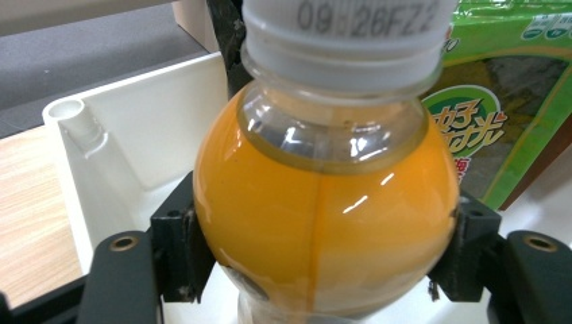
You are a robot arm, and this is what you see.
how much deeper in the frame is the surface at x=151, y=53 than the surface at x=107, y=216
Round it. 150 cm
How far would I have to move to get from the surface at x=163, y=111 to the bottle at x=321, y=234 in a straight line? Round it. 16 cm
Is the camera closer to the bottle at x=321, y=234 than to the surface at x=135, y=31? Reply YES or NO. YES
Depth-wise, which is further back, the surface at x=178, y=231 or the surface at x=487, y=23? the surface at x=487, y=23
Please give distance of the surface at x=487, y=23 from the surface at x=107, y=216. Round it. 18 cm
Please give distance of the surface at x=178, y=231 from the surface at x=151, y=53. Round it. 183 cm
